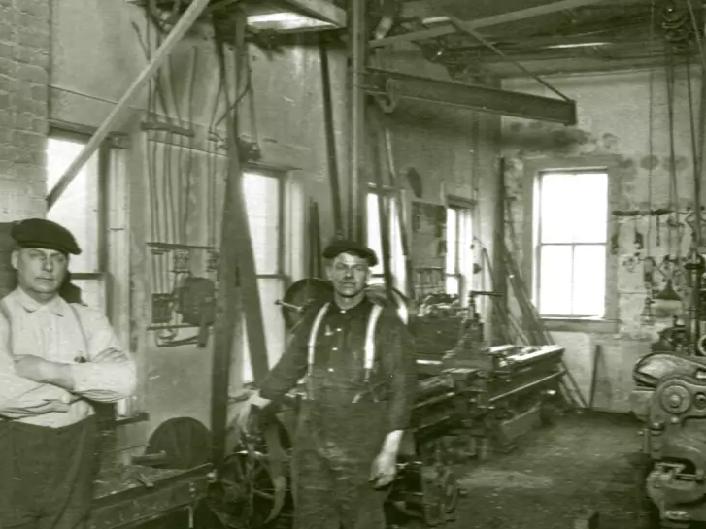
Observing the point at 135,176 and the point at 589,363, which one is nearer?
the point at 135,176

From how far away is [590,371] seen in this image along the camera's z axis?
41.4 ft

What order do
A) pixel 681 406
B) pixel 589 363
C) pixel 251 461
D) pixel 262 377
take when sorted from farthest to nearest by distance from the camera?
pixel 589 363 → pixel 262 377 → pixel 251 461 → pixel 681 406

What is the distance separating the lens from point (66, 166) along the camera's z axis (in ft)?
19.9

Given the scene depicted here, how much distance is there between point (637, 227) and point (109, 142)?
807 centimetres

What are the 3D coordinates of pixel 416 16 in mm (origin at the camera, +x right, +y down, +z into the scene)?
(591, -2303, 9070)

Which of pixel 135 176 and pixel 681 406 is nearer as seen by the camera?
pixel 681 406

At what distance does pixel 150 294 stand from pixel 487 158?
742 cm

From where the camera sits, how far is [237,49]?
22.7ft

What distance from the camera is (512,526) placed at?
6.97 meters

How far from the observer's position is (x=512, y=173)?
1326 cm

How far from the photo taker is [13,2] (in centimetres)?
513

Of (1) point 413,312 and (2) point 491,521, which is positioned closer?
(2) point 491,521

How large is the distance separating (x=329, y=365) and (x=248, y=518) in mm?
1379

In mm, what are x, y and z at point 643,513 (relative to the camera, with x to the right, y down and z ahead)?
(2132, 1832, 6963)

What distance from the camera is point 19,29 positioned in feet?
17.0

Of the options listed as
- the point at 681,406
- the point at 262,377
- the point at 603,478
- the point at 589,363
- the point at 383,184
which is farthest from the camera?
the point at 589,363

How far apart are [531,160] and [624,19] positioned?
3.17 meters

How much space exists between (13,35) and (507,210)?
358 inches

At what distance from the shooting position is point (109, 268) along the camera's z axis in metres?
6.34

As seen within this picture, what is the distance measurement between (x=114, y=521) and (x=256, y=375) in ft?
8.51

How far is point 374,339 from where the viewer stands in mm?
5053

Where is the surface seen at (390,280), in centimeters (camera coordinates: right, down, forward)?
(37, 15, 929)
